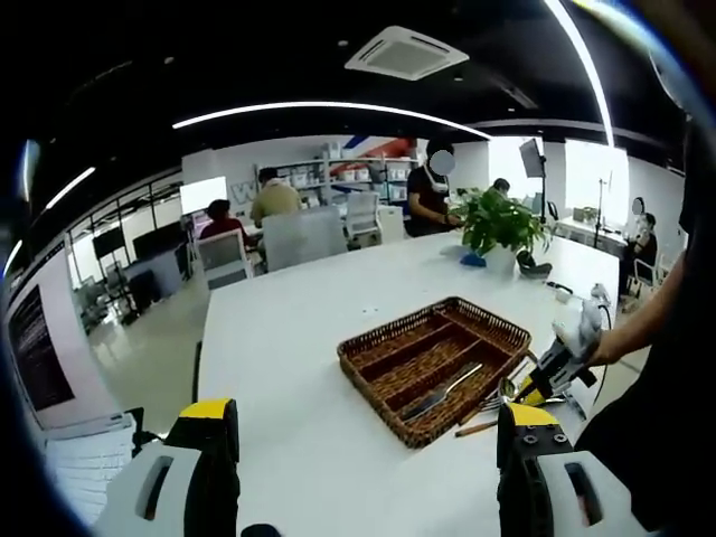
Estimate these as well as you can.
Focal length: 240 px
What distance separates the basket seen at (x=369, y=354) from the potted plant seen at (x=498, y=224)? Round it. 66 centimetres
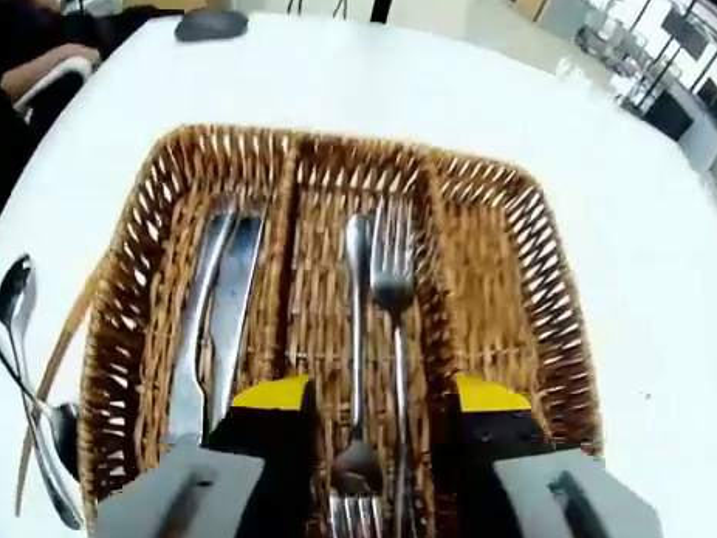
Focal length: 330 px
What distance separates the surface at (x=609, y=355) from the black mouse seen at (x=212, y=24)? Round it. 54 centimetres
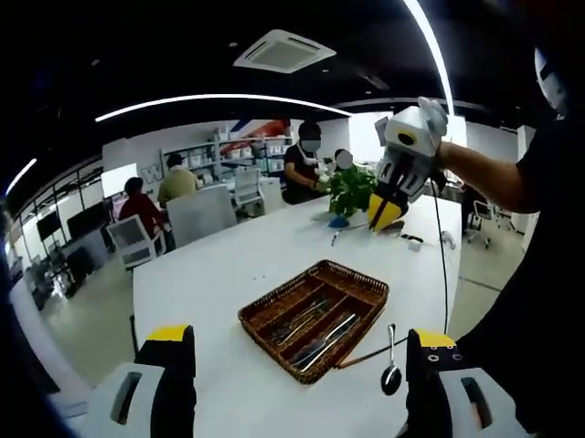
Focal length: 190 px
What distance separates the spoon seen at (x=391, y=370) from the potted plant seen at (x=350, y=192)? Round it. 73 centimetres
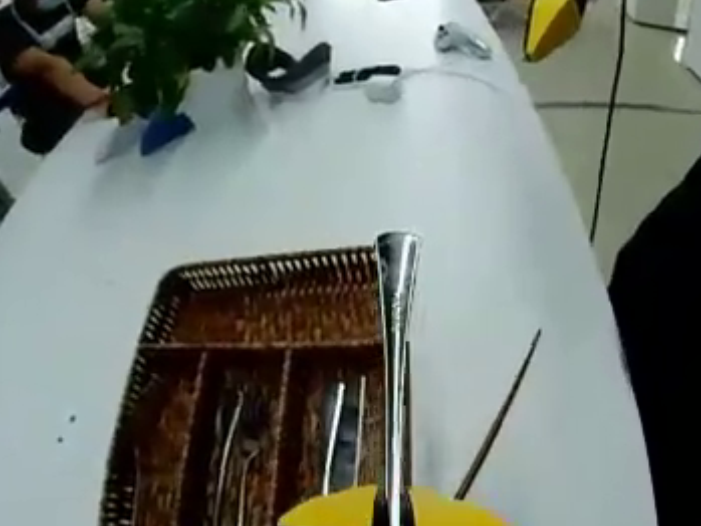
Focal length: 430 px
What distance separates the potted plant seen at (x=189, y=23) from the white tabletop seen at (x=314, y=175)? Round it. 31 centimetres
